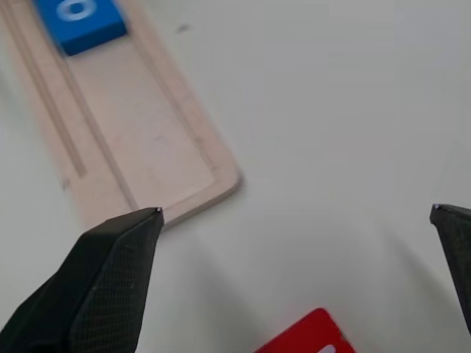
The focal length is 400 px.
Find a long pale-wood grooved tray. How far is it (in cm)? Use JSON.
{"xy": [134, 142], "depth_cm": 16.2}
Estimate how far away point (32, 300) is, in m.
0.063
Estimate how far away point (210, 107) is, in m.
0.172
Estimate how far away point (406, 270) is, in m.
0.150
